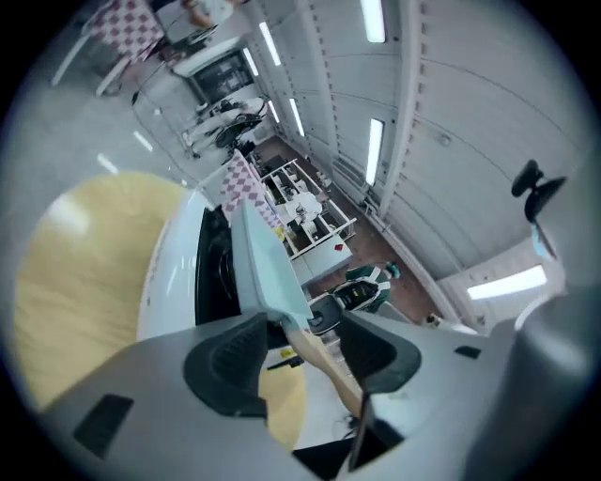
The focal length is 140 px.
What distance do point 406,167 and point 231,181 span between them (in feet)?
8.359

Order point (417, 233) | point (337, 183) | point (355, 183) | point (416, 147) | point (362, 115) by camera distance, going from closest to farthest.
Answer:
1. point (416, 147)
2. point (362, 115)
3. point (417, 233)
4. point (355, 183)
5. point (337, 183)

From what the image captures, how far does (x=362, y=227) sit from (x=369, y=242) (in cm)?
43.3

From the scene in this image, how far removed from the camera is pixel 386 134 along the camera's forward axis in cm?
181.5

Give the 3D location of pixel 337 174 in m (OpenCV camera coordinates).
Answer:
(0.998, -1.898, 3.765)

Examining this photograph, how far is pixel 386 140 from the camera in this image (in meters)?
1.896

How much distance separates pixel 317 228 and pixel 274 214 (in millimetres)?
2148

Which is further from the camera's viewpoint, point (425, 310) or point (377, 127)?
point (425, 310)

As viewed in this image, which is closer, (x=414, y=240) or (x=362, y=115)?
(x=362, y=115)

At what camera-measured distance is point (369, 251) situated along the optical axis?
3113mm

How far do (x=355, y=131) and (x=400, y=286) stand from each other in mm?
3399

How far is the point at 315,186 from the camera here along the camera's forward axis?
3.578 m

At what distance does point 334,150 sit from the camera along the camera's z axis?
3469mm

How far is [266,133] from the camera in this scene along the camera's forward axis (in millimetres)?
4826

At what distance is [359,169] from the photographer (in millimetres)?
3041

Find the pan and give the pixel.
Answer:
(268, 268)

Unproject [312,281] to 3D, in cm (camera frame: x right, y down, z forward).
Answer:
(20.1, 85.2, 288.1)

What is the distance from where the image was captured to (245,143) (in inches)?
181.11
